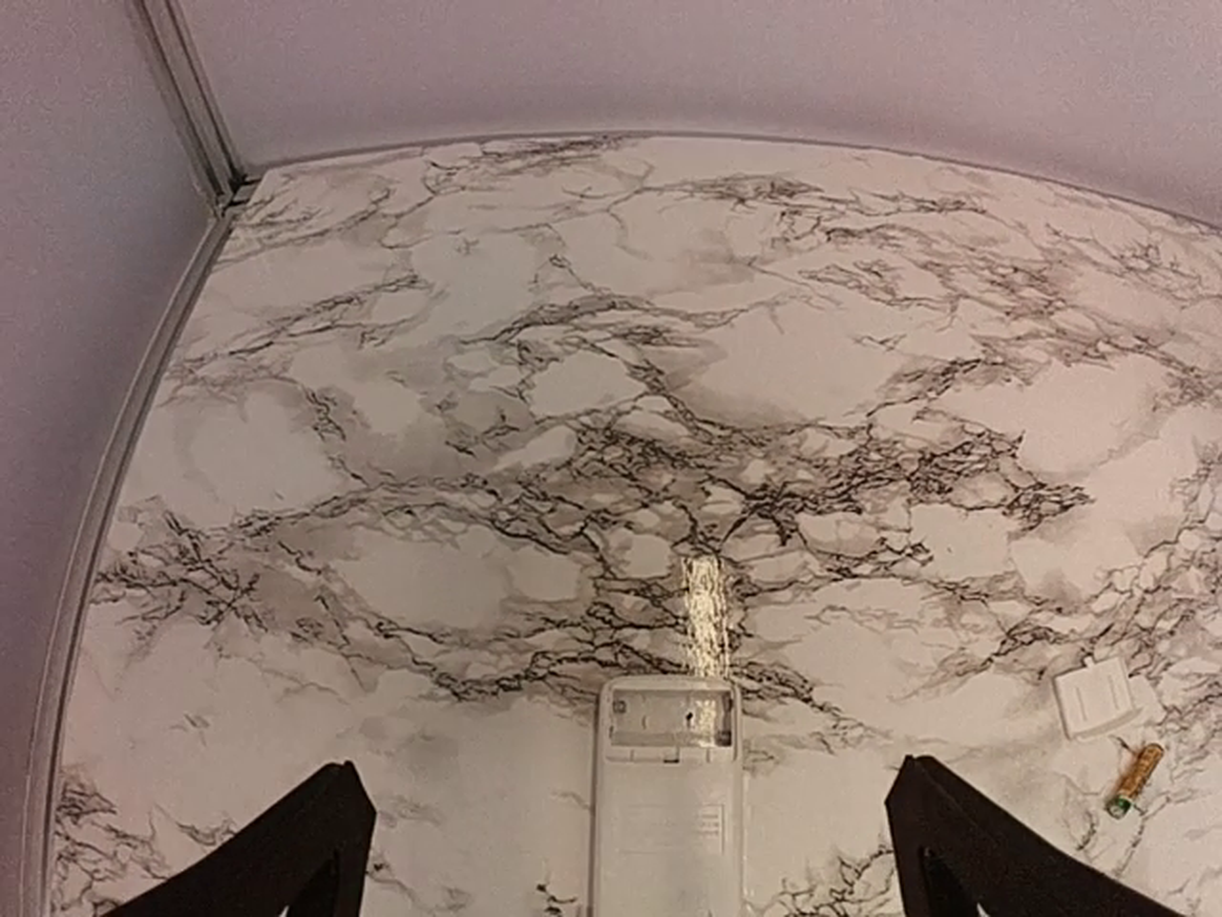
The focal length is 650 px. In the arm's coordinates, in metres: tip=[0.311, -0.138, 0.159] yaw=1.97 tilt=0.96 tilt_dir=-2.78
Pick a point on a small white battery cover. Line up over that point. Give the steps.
Small white battery cover: pixel (1093, 692)
Where the gripper would land: (614, 815)
Offset right in the picture ~ 0.231 m
Offset up in the picture ~ 0.028 m
Picture right, in the arm's axes = (cos(yaw), sin(yaw)) = (cos(1.97), sin(1.97)) = (-0.389, 0.921)
Picture up, in the arm's axes = (-sin(yaw), cos(yaw)) = (-0.921, -0.389)
Move = offset right * picture right + offset up * picture up = 0.231 * (-0.389, 0.921) + 0.028 * (-0.921, -0.389) = (-0.116, 0.202) m
Target = tip + move = (0.311, -0.138) + (-0.116, 0.202) = (0.195, 0.064) m
Length of the move = sqrt((-0.116)**2 + 0.202**2) = 0.233 m
Lined up already (within 0.02 m)? 0.233 >= 0.02, so no
